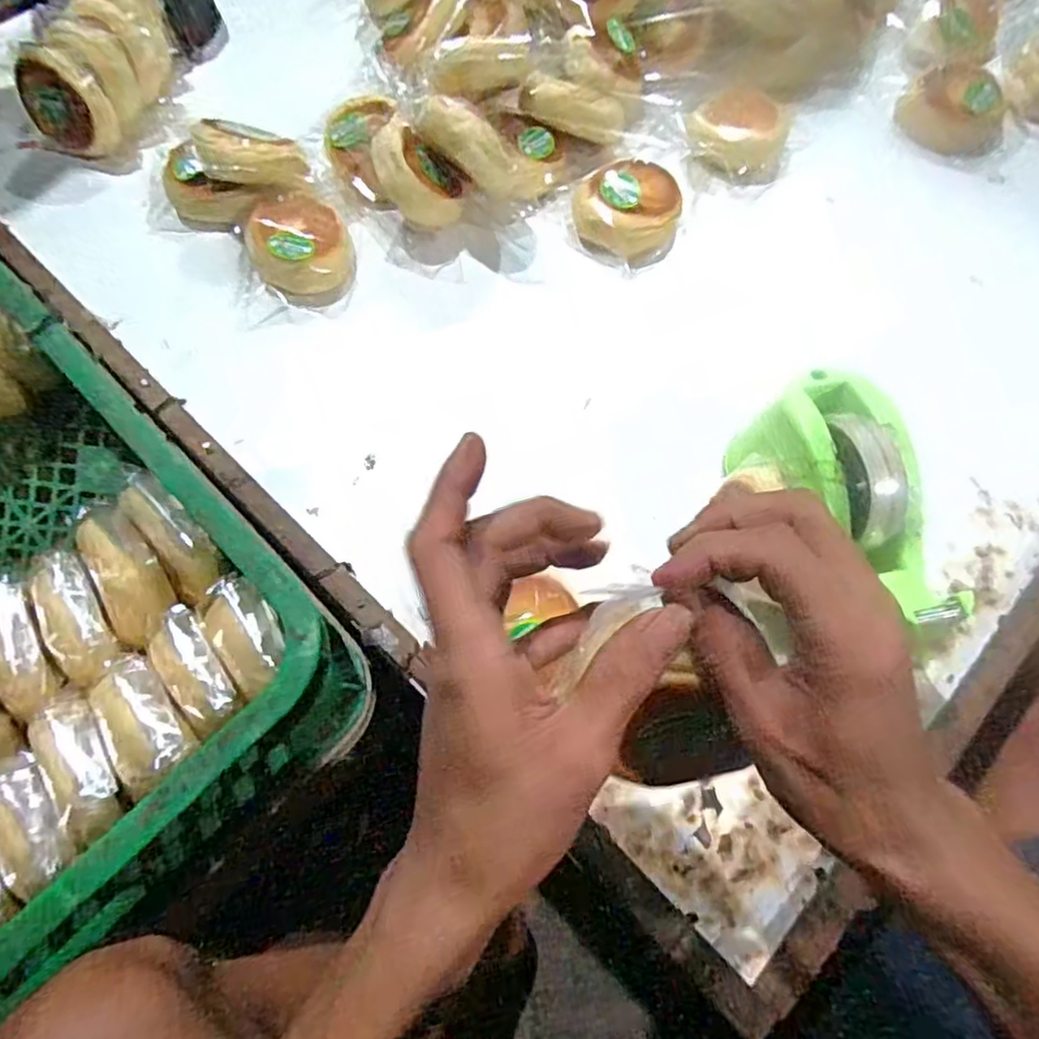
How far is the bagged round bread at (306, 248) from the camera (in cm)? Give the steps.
Edges: (298, 191), (298, 305)
Actual size ≈ 10.1 cm
Apparent size = 305 − 191 = 114 px
Focal length ≈ 650 px
Distance = focal length × actual size ÷ apparent size = 650 × 10.1 ÷ 114 = 57.6 cm
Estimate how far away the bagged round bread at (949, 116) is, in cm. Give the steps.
Edges: (894, 110), (1005, 110)
Actual size ≈ 11.2 cm
Apparent size = 1005 − 894 = 111 px
Distance = focal length × actual size ÷ apparent size = 650 × 11.2 ÷ 111 = 65.6 cm
